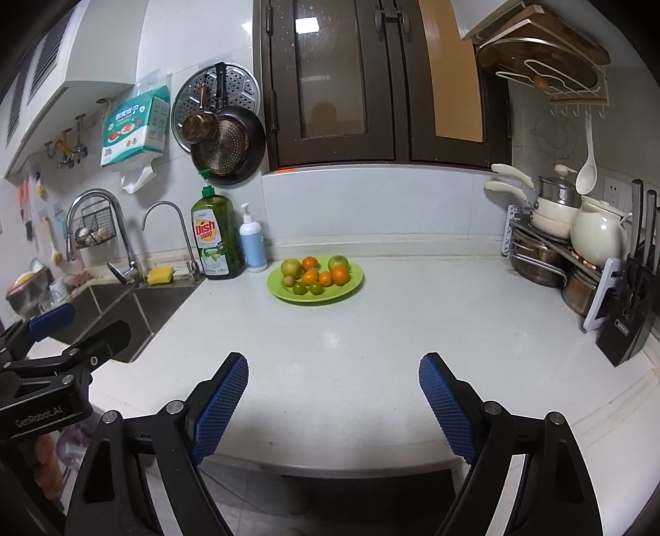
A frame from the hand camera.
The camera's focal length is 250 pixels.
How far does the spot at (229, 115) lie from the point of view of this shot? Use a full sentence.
From the viewpoint of this photo, the spot at (229, 115) is 504 millimetres away.
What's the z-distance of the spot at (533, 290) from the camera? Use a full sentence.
Along the camera's viewing axis, the spot at (533, 290) is 497 millimetres out.
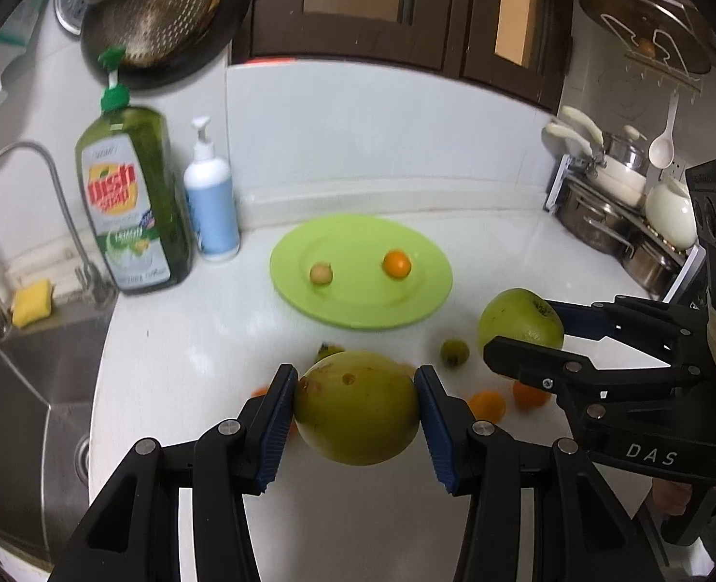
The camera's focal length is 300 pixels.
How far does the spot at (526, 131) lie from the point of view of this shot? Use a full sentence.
From the viewpoint of this photo, the spot at (526, 131) is 491 millimetres away.
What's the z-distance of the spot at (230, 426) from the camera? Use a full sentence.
Along the camera's viewing axis, the spot at (230, 426) is 73 millimetres out.
